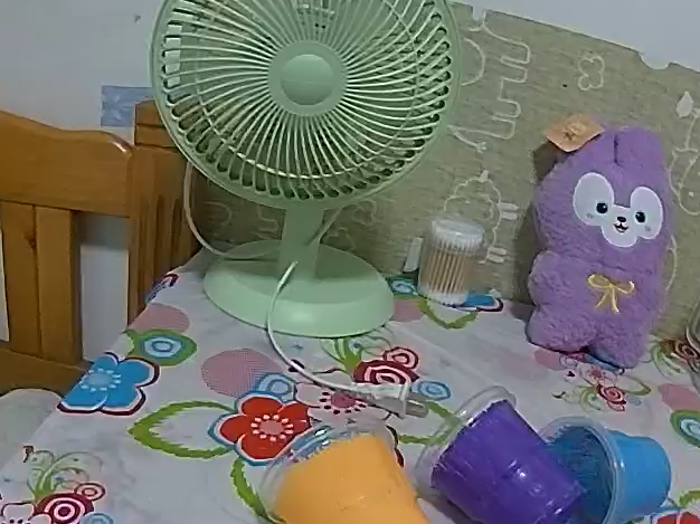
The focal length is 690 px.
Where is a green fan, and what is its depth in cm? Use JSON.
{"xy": [303, 46], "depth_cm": 42.2}
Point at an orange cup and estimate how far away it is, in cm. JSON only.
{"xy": [340, 489], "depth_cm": 31.5}
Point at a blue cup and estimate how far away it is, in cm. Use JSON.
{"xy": [626, 475], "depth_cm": 34.1}
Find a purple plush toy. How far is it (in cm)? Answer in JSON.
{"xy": [601, 202], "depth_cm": 55.2}
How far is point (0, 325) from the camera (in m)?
0.838
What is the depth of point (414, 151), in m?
0.481
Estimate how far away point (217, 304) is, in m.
0.598
